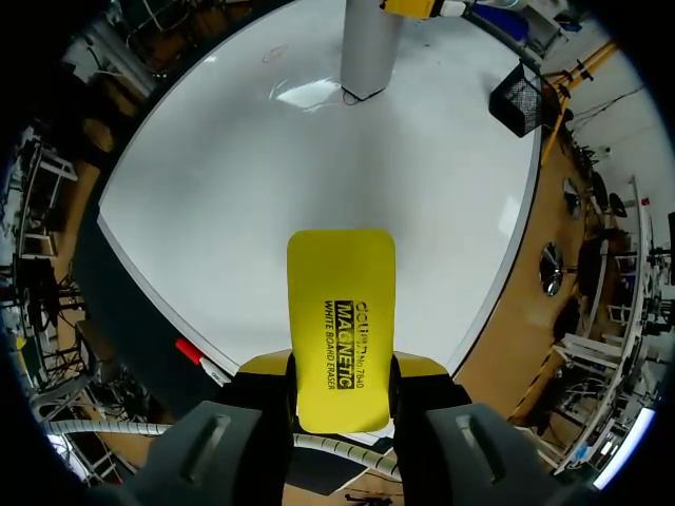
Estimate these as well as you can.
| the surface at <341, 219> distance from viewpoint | 21 centimeters |
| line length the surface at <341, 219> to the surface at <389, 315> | 14 centimeters |
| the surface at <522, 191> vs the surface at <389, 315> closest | The surface at <389, 315> |
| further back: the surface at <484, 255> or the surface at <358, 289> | The surface at <484, 255> |
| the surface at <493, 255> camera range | 22 centimeters |
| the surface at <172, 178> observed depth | 21 centimeters |
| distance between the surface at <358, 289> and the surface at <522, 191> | 30 centimeters |
